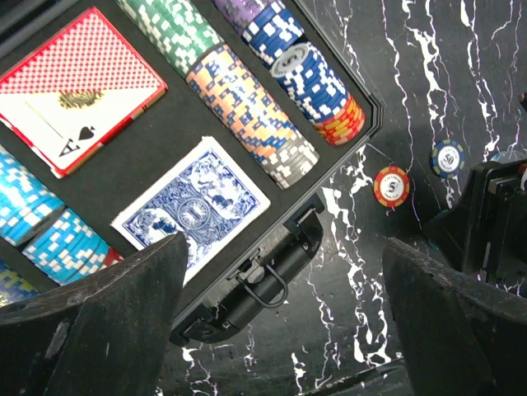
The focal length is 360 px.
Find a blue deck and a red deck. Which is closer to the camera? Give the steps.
Blue deck: at (192, 207), depth: about 24.8 cm
Red deck: at (72, 91), depth: about 22.2 cm
Compare the depths: 22.2 < 24.8
Answer: red deck
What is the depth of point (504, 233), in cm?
25.5
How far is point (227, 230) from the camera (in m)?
0.257
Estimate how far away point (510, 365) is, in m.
0.064
